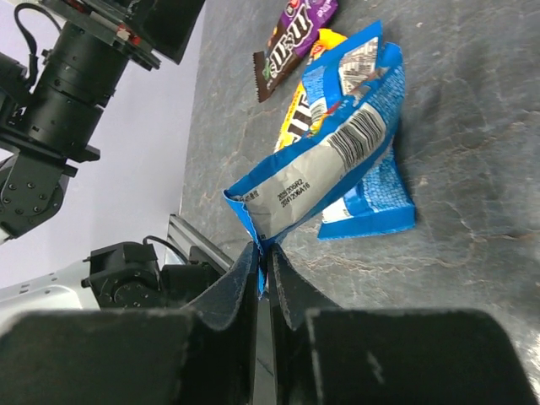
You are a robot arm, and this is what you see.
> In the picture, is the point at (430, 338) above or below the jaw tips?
Below
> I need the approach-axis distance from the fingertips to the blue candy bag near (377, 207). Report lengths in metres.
0.05 metres
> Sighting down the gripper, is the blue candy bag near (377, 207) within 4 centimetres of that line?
No
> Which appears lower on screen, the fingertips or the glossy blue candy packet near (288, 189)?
The fingertips
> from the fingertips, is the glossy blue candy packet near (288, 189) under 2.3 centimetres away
No
